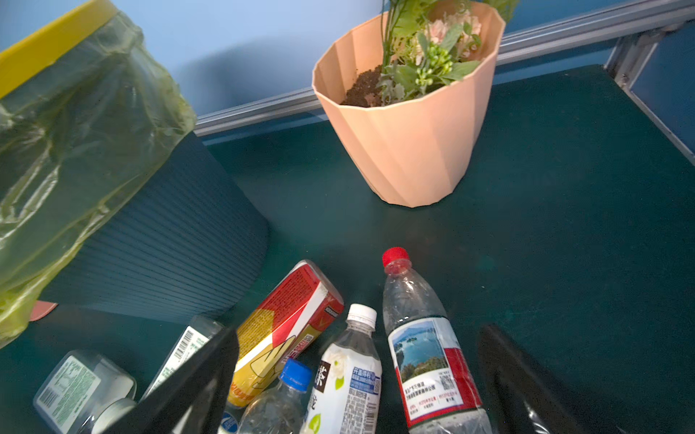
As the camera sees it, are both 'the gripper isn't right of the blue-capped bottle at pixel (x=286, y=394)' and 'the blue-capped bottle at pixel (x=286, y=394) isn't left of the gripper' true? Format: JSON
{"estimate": "no"}
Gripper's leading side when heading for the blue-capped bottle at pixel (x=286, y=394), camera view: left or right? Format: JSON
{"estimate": "left"}
